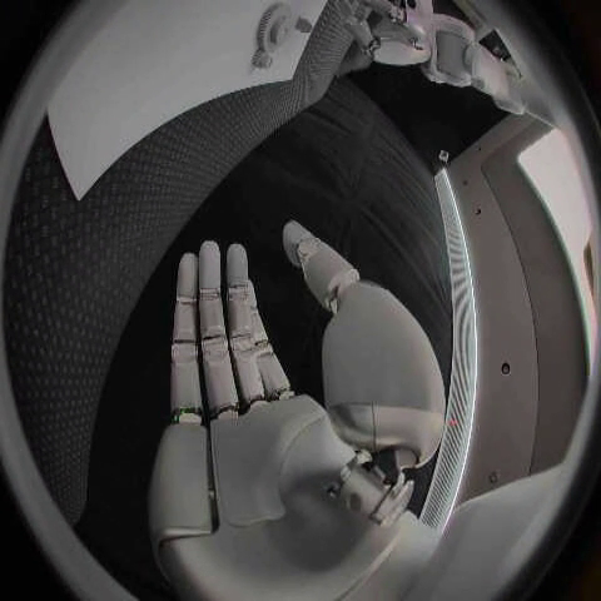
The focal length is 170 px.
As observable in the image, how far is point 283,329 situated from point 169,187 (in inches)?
18.34

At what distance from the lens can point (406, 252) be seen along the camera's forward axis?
96.7 cm

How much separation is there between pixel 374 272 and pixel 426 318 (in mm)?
482

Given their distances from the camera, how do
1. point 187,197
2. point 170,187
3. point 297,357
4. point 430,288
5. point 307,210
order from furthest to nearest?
point 430,288
point 307,210
point 297,357
point 187,197
point 170,187

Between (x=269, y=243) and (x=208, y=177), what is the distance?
404 mm

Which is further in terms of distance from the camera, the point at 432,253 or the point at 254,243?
the point at 432,253

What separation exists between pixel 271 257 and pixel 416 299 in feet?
2.876

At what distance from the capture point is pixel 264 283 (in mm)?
580

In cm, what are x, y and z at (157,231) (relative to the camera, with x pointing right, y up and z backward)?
(-17.6, 7.1, -16.5)

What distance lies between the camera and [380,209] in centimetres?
97.1

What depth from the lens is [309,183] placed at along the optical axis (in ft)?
2.619

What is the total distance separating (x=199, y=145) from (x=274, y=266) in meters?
0.457

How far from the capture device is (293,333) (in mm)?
571

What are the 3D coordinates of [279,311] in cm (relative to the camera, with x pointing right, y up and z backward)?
(-5.4, -2.9, -57.4)

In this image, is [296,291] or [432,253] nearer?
[296,291]

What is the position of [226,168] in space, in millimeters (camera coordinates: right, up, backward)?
(-124, 189, -253)

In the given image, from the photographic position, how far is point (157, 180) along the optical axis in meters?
0.125

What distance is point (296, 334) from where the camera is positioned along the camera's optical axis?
1.878 feet

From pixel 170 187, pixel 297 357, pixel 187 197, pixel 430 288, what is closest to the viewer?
pixel 170 187

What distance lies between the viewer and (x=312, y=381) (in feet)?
1.795

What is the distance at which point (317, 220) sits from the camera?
741mm

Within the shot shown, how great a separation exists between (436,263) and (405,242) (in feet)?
1.608

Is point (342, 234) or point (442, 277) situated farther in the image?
point (442, 277)
